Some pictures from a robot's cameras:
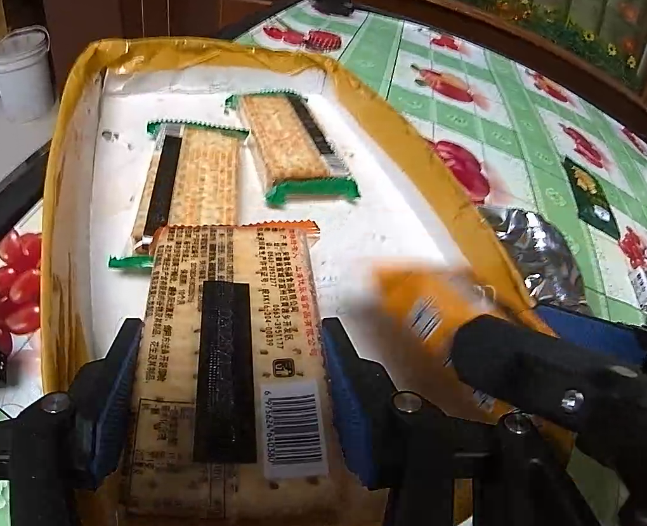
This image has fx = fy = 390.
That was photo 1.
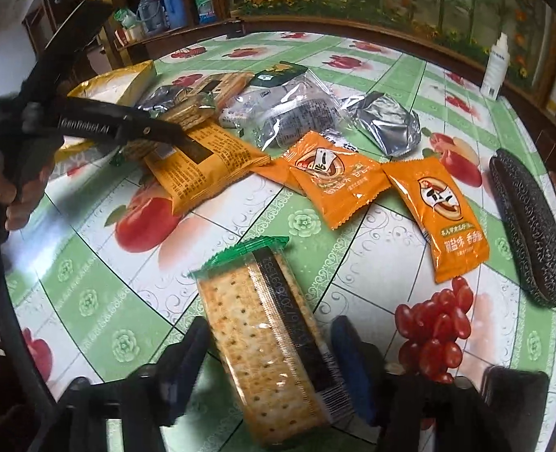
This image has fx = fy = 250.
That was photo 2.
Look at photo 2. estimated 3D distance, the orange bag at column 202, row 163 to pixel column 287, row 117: 8.0 centimeters.
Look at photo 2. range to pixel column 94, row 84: 36.1 centimeters.
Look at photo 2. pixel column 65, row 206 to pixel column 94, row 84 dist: 36.6 centimeters.
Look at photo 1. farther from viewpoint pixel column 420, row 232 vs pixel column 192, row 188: Pixel column 420, row 232.
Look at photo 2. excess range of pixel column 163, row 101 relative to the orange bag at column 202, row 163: 8.6 centimeters.
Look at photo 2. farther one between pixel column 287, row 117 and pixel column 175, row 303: Pixel column 287, row 117.
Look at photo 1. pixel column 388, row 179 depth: 24.6 centimeters.
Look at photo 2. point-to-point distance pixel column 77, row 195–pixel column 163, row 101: 14.8 centimeters.
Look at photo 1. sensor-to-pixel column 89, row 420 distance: 6.6 centimeters.
